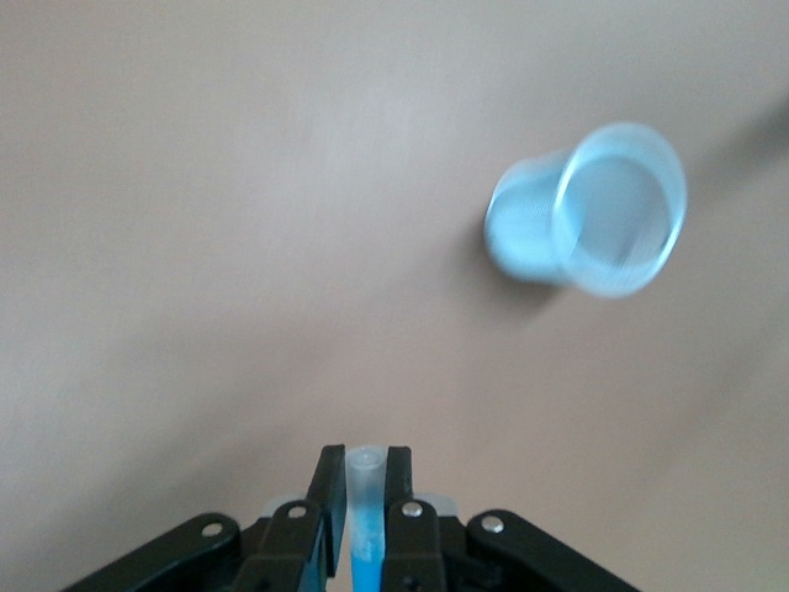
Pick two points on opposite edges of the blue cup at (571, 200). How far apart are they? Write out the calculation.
Actual size ~ 13.1 cm
Opposite edges: (497, 184), (682, 224)
Size in the image = sqrt((682 - 497)**2 + (224 - 184)**2) = 189 px
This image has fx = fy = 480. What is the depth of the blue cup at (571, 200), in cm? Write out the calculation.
Distance = focal length * actual size / size in the image = 480 * 13.1 / 189 = 33.3 cm
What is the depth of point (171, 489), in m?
0.326
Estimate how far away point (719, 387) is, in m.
0.431
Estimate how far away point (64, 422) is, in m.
0.307
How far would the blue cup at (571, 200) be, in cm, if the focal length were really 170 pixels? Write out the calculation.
Distance = focal length * actual size / size in the image = 170 * 13.1 / 189 = 11.8 cm
